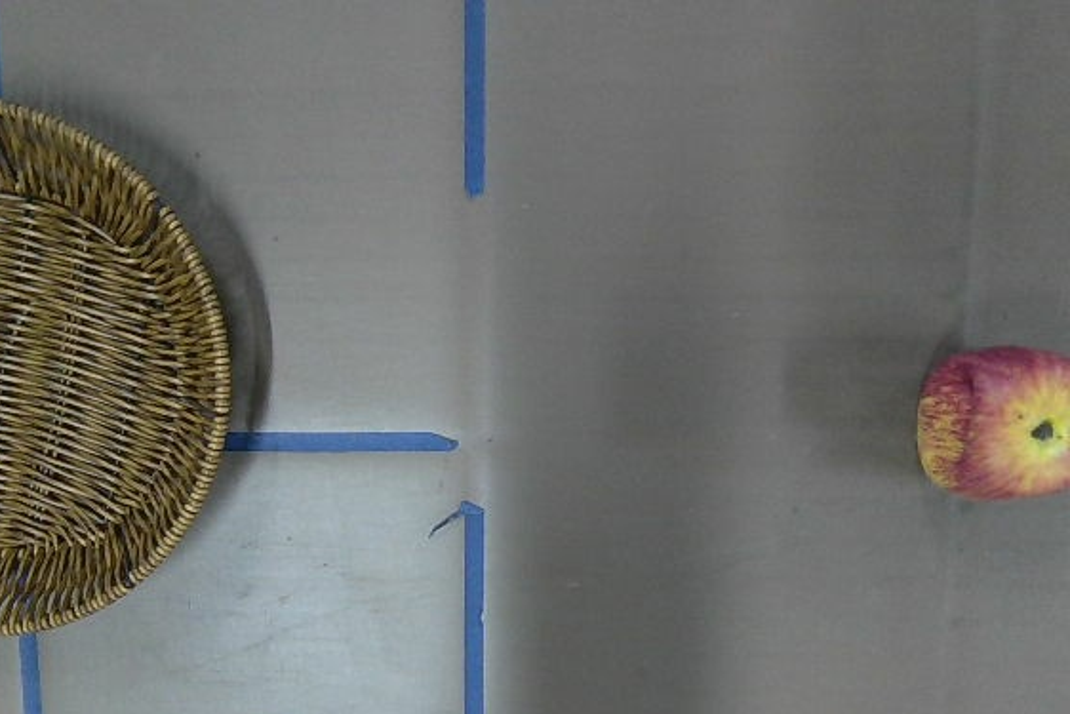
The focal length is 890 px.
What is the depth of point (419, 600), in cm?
46.2
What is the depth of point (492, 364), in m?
0.439
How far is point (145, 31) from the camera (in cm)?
41.7
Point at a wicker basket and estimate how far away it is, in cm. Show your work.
Position in the image: (52, 290)
Edges: (40, 115), (40, 629)
Apparent size = 629 - 115 = 514 px
True size ≈ 23.9 cm
Depth = focal length × true size / apparent size = 890 × 23.9 / 514 = 41.4 cm
